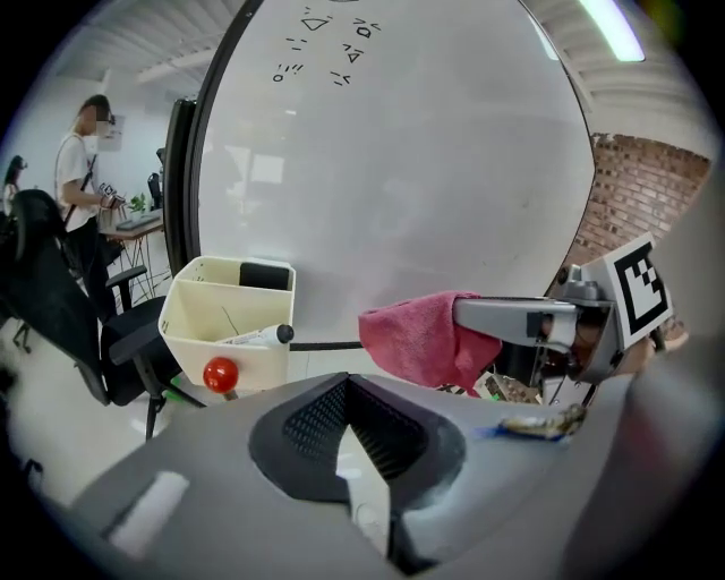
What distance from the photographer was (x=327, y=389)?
86 millimetres

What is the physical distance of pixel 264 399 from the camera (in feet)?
0.221

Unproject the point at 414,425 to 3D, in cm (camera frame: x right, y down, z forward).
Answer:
(2.0, 5.5, 5.8)

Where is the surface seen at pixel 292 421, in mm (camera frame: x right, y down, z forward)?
(-30, 56, 59)

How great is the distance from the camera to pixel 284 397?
72mm

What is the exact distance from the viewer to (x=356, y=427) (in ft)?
0.317

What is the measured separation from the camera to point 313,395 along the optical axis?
0.076m

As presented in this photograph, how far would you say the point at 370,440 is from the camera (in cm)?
8.3

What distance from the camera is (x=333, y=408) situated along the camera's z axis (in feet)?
0.294

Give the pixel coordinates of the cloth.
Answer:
(421, 335)

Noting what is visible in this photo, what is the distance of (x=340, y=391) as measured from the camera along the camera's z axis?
96mm

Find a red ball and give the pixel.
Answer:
(219,374)
